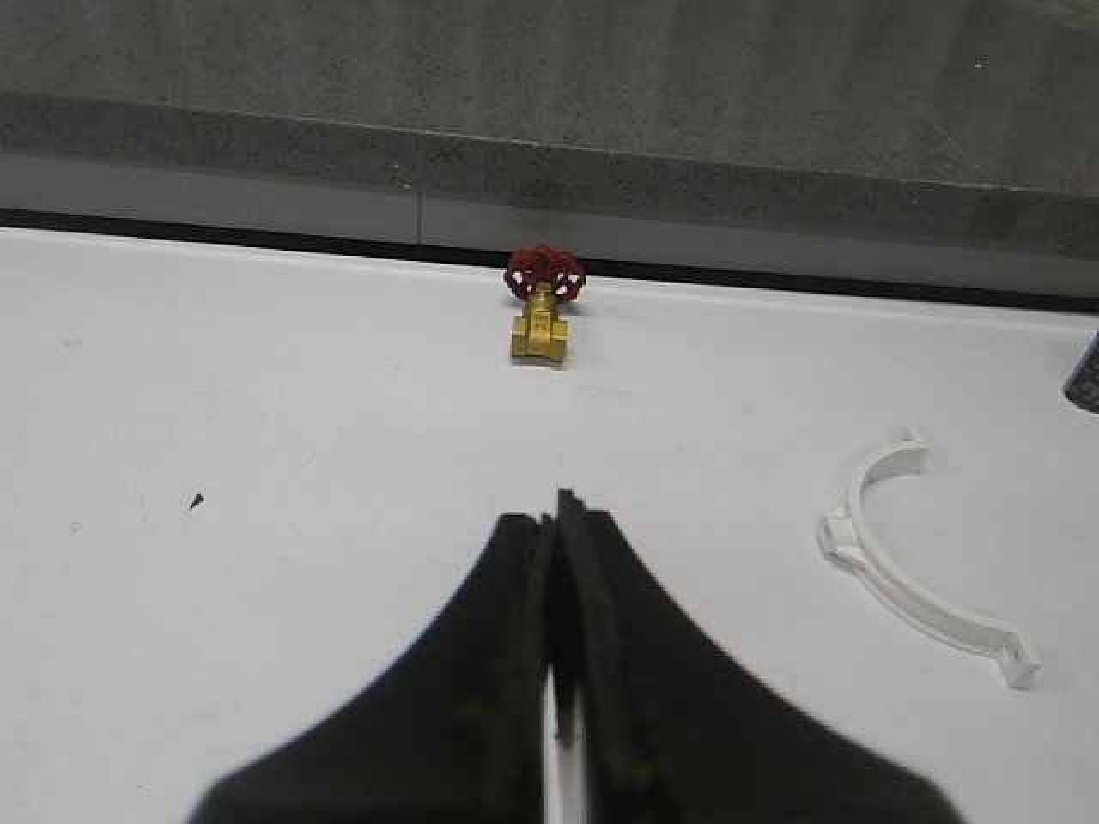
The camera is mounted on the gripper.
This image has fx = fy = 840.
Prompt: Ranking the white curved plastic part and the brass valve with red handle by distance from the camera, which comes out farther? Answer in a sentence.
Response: It's the brass valve with red handle.

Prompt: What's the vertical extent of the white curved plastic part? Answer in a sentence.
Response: I'd say 17 mm.

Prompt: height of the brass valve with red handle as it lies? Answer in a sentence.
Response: It's 41 mm tall.

